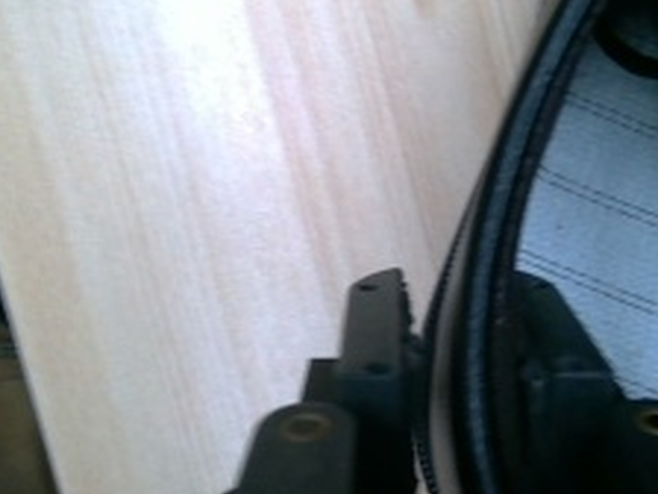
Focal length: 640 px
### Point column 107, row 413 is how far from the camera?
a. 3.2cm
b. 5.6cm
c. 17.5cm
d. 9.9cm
c

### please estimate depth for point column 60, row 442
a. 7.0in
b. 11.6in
a

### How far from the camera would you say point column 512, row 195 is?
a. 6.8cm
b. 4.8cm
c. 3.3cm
a

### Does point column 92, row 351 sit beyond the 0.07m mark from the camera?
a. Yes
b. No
a

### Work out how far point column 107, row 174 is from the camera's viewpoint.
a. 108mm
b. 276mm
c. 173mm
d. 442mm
c

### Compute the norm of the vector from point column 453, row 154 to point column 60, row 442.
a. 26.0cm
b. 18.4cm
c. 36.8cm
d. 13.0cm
d

